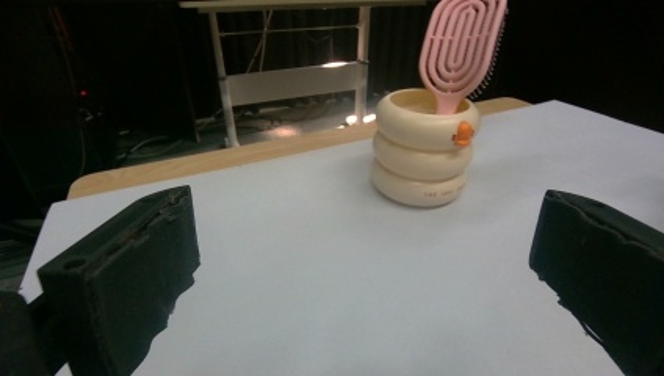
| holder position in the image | (423,148) |
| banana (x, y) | no banana in this image |
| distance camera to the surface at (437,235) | 12 inches |
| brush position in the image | (461,46) |
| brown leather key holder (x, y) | can't see any brown leather key holder |
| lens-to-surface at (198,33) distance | 64 inches |
